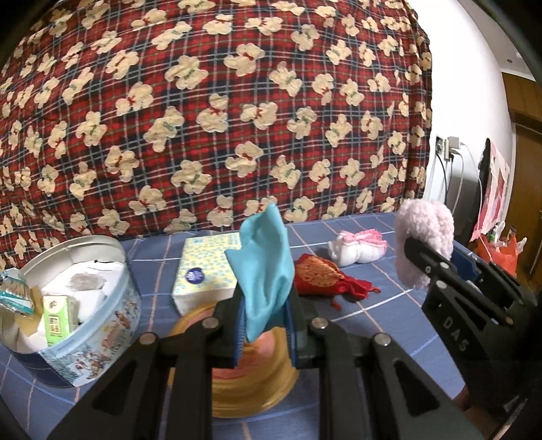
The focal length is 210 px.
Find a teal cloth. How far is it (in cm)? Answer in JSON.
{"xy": [262, 266], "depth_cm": 10.7}
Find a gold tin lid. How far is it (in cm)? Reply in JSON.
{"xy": [264, 376], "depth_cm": 11.9}
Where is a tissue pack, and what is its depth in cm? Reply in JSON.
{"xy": [206, 278], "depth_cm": 21.9}
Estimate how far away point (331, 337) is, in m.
0.069
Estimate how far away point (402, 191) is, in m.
0.569
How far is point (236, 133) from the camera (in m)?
0.361
